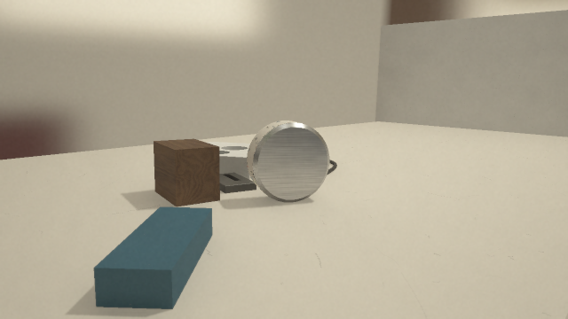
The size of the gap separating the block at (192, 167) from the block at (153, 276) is 7.7 cm.
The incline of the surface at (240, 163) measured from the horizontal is 90 degrees.
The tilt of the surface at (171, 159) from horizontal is 90 degrees.
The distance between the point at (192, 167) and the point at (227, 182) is 7.7 cm.
